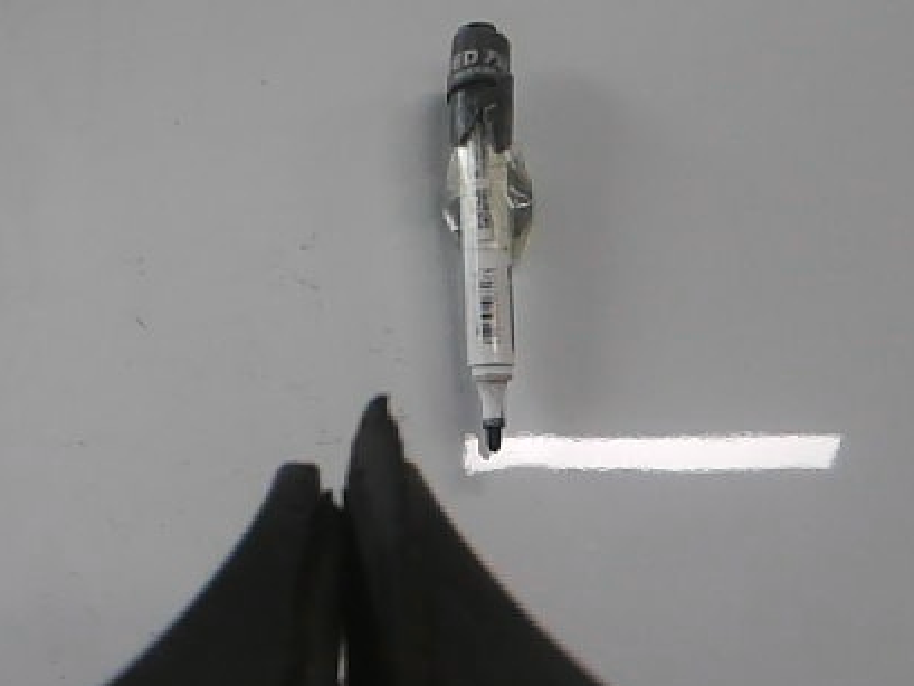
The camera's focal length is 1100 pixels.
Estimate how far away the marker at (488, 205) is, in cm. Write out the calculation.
Physical size ≈ 13.6 cm
Opposite edges: (488, 23), (488, 454)
Size in the image = 454 − 23 = 431 px
Distance from the camera = focal length × physical size ÷ size in the image = 1100 × 13.6 ÷ 431 = 34.7 cm
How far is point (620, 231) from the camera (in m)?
0.365
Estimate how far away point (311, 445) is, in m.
0.353
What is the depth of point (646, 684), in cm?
33.1
